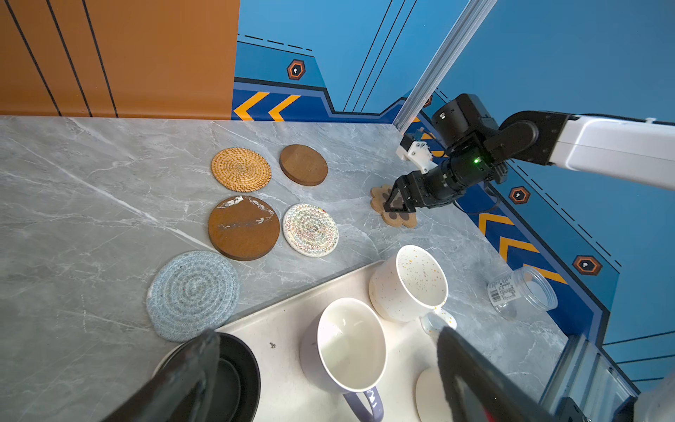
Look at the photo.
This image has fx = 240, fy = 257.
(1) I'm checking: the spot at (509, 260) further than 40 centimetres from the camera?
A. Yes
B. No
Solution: A
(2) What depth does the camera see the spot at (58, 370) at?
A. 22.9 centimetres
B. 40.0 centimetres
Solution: A
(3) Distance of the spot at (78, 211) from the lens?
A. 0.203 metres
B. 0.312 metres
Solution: B
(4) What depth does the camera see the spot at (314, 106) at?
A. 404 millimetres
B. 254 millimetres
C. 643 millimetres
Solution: C
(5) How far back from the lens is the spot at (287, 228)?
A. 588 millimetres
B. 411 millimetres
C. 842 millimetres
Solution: B
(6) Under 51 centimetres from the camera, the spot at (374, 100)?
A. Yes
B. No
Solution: B
